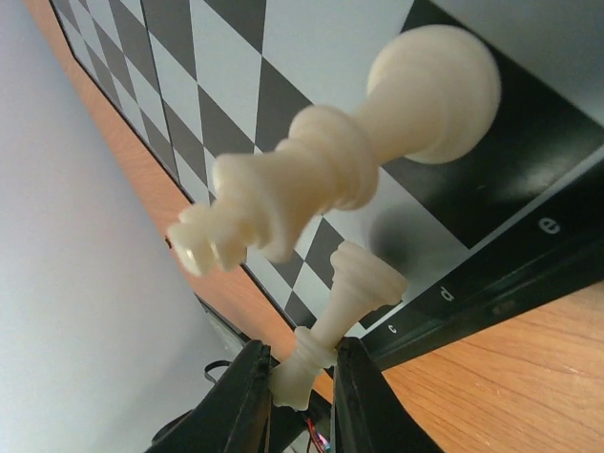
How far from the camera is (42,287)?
0.499 metres

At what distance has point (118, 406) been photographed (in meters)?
0.577

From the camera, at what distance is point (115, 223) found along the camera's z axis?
0.537 m

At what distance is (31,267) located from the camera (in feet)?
1.606

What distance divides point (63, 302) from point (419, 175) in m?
0.582

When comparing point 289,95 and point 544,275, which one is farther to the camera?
point 289,95

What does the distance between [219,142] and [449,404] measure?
132mm

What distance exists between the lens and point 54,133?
18.96 inches

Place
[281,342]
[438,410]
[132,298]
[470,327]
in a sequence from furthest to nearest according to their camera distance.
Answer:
[132,298] > [281,342] > [438,410] > [470,327]

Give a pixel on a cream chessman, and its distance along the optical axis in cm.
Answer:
(343, 298), 8.6 cm

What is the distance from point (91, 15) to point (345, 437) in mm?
208

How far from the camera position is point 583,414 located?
9.4 centimetres

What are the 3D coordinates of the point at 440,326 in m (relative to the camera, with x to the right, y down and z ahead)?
(0.034, 0.025, 0.092)

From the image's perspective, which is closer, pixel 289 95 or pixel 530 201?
pixel 530 201

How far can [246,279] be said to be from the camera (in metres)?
0.281

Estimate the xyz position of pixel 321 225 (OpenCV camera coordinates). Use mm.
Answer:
(6, 0, 110)

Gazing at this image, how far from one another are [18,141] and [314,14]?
1.765 feet

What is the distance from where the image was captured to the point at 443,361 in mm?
131
